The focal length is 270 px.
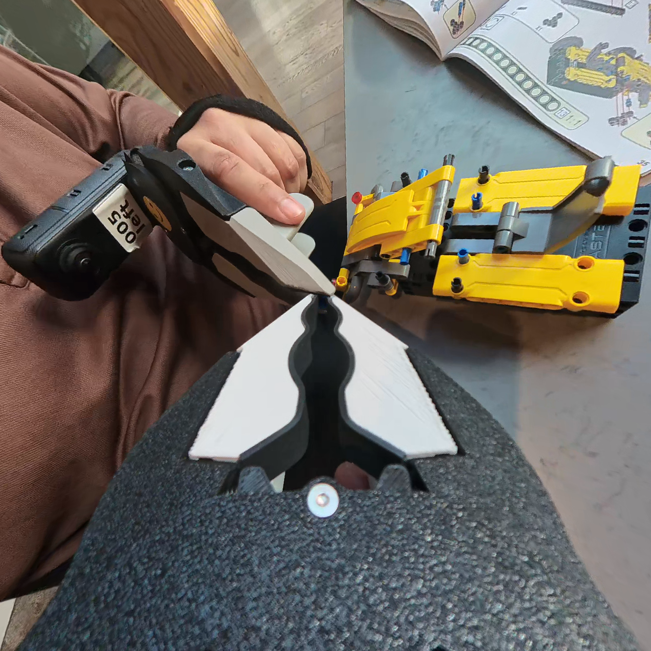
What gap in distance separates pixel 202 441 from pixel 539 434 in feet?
0.51

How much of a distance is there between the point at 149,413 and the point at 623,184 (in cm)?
31.4

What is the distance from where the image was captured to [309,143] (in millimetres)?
1326

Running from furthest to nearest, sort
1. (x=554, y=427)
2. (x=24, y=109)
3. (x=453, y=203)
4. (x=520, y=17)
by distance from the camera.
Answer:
1. (x=24, y=109)
2. (x=520, y=17)
3. (x=453, y=203)
4. (x=554, y=427)

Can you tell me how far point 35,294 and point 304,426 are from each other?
22.0 centimetres

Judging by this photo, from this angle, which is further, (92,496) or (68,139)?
(68,139)

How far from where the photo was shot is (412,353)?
0.312 ft

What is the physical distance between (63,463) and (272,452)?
201 millimetres

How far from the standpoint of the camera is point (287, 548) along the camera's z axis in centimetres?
4.5

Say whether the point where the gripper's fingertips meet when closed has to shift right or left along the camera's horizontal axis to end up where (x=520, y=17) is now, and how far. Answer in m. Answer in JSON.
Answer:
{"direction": "right", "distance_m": 0.134}

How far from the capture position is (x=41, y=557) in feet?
0.59

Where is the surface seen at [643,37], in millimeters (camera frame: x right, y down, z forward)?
(184, -167, 158)

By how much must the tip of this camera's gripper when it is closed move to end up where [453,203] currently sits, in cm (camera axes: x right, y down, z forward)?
(7.8, -6.0, 1.3)

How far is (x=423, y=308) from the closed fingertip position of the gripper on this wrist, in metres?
0.07

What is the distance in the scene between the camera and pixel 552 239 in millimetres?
123

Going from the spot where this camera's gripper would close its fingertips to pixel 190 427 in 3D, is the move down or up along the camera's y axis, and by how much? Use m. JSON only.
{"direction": "down", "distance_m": 0.040}

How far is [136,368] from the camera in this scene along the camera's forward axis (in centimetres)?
21.3

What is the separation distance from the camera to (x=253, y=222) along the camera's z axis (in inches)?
5.60

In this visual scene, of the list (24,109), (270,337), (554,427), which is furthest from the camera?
(24,109)

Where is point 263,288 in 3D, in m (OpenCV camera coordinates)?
(-0.038, -0.023, 0.170)

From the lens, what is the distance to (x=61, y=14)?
265.1 cm

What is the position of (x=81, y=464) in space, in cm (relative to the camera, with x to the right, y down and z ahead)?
(-16.6, 9.5, 18.6)

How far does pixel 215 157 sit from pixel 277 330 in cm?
12.5

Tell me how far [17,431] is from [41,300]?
82 millimetres

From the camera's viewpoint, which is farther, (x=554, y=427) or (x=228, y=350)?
(x=228, y=350)

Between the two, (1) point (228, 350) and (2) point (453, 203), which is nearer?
(2) point (453, 203)

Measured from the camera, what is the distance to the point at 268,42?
1815 mm
